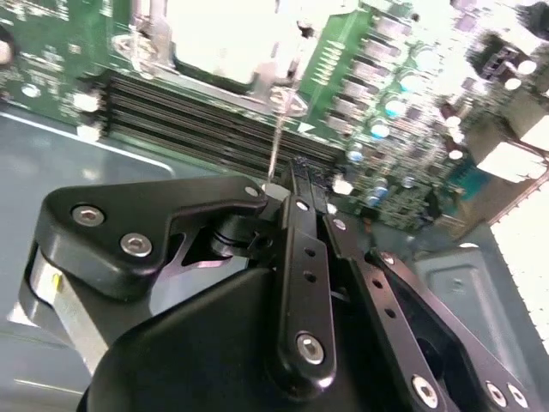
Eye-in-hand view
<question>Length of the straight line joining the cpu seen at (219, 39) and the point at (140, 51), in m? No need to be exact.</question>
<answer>It's about 0.04 m.</answer>
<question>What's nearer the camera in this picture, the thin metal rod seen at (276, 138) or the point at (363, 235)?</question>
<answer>Looks like the thin metal rod seen at (276, 138).</answer>
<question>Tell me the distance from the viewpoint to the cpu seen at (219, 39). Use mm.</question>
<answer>I'd say 156 mm.</answer>
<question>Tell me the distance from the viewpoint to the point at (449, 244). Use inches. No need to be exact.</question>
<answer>Maybe 8 in.</answer>
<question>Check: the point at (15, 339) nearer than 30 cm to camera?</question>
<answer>yes</answer>
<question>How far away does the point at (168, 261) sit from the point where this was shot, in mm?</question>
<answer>I'd estimate 93 mm.</answer>
